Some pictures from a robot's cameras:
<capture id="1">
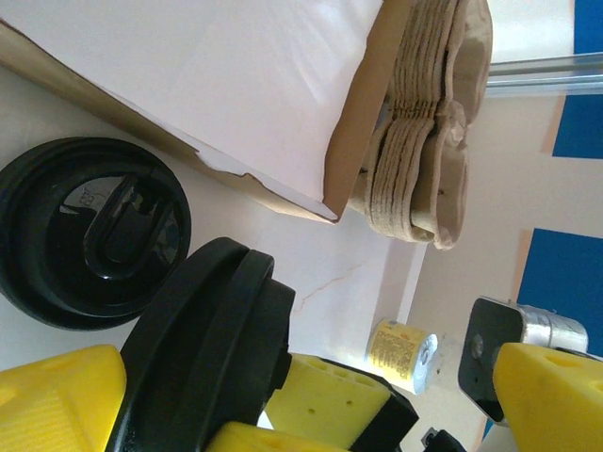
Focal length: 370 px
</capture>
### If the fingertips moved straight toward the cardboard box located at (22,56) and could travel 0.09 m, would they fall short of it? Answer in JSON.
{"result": true}

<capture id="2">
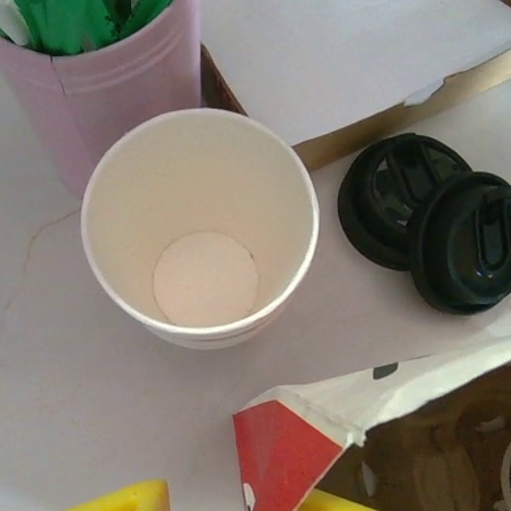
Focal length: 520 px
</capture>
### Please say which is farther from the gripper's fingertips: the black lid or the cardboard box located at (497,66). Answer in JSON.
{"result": "cardboard box"}

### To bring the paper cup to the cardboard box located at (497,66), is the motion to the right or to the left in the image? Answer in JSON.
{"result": "right"}

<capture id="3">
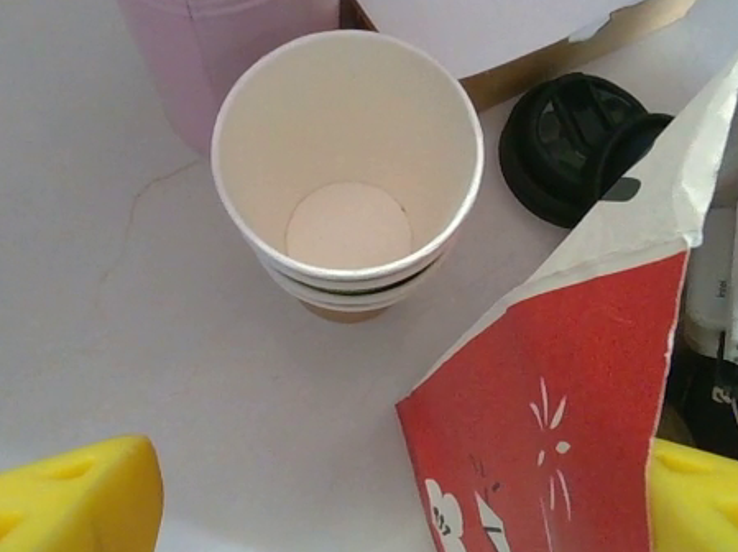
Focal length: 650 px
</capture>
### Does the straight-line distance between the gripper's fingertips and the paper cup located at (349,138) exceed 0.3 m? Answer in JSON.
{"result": false}

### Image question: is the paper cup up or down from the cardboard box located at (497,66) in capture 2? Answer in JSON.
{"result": "down"}

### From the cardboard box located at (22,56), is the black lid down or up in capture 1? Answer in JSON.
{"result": "down"}

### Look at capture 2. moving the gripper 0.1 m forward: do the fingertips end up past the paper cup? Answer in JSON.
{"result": false}

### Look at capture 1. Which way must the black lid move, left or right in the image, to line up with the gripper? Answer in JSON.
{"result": "right"}

